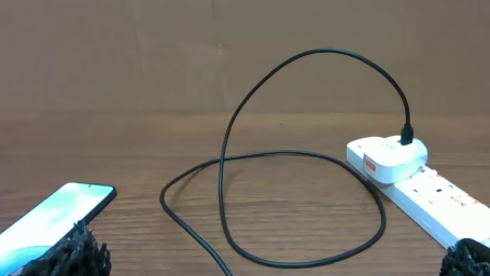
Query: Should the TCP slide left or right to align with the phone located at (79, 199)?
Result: left
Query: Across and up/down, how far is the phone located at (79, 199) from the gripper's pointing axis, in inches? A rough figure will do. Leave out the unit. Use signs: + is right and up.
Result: -10, -7
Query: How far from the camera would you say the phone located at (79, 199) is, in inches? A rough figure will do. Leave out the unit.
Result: 16
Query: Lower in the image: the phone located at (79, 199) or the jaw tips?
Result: the jaw tips
